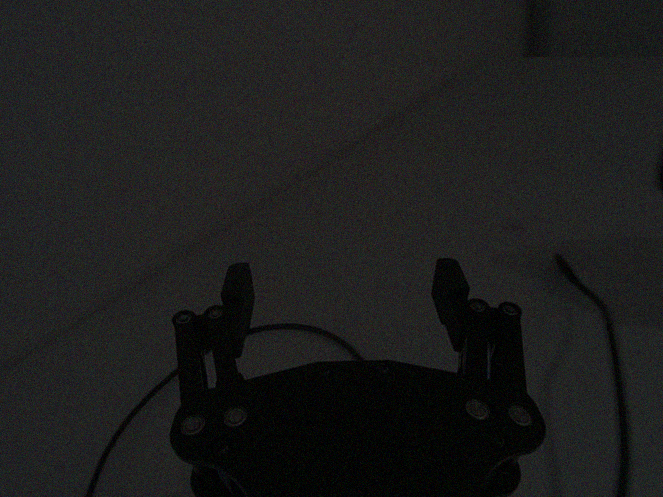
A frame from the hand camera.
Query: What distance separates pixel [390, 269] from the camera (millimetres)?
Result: 395 mm
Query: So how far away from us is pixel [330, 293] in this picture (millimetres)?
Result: 389 mm
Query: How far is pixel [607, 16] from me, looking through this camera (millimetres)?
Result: 726 mm
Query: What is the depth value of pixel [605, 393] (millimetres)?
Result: 250 mm
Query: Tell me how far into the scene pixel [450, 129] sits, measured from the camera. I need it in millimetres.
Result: 599 mm
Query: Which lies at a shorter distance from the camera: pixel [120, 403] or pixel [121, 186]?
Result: pixel [120, 403]
